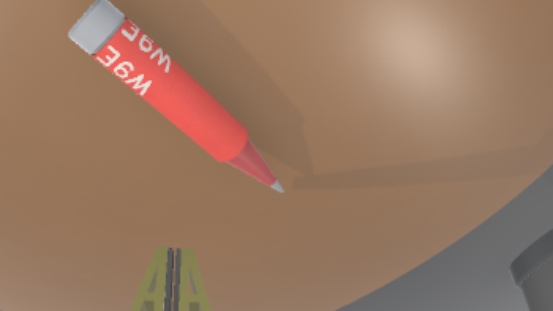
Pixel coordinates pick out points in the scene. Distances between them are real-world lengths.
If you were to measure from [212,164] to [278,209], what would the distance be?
0.041 m

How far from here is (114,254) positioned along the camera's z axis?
0.559 ft

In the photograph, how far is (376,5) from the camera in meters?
0.092

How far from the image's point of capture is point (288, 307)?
247 mm

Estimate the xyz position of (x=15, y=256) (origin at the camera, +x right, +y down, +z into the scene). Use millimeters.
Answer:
(-165, 68, 168)

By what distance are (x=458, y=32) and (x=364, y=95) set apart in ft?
0.134

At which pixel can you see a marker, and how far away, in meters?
(168,87), 0.087 meters

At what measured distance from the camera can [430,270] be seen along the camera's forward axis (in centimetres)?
23.8

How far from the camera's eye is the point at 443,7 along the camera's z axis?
94 millimetres

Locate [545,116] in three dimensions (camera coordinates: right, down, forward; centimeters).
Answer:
(13.7, -1.8, 13.6)

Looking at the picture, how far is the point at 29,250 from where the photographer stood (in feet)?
0.534

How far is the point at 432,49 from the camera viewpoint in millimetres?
105

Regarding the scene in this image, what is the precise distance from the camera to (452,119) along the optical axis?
128 mm
